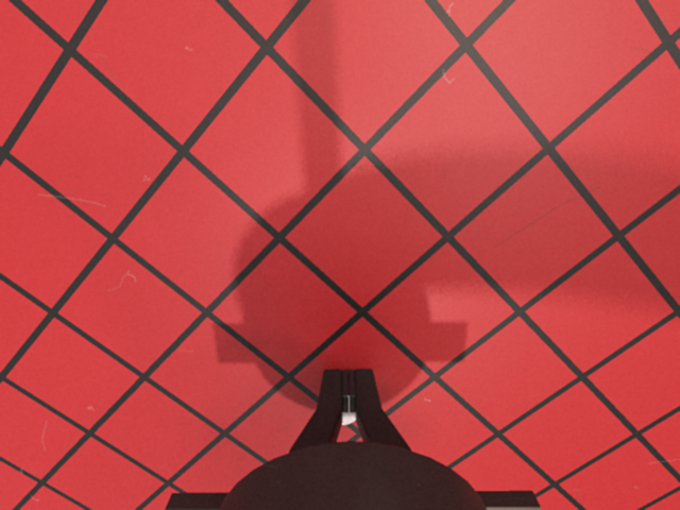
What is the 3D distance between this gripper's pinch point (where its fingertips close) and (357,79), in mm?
131

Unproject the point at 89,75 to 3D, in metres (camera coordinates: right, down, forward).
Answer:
(-0.092, -0.066, 0.134)

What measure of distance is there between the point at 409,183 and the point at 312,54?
0.06 m

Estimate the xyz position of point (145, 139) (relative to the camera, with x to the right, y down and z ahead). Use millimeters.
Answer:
(-76, -45, 142)

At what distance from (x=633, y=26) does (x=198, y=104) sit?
6.21 inches

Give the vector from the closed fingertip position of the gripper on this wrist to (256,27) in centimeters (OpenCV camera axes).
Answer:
(-3.3, -14.0, -4.8)

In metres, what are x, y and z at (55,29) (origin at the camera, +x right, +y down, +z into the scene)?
(-0.101, -0.080, 0.129)

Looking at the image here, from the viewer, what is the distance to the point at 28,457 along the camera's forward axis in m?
0.20

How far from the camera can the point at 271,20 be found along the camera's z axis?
0.13 meters

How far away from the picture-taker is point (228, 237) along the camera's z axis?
0.15 m

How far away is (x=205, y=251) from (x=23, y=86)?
0.09 m

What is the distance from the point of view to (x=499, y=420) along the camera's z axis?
0.610ft

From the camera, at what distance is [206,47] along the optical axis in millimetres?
131

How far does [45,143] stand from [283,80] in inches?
3.82

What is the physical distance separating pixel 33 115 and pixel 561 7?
196 mm

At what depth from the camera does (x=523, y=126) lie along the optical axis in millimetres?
139

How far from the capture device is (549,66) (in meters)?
0.13

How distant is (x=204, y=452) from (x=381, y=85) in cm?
19.9

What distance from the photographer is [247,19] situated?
12.8 cm

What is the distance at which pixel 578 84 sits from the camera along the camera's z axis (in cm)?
13.4
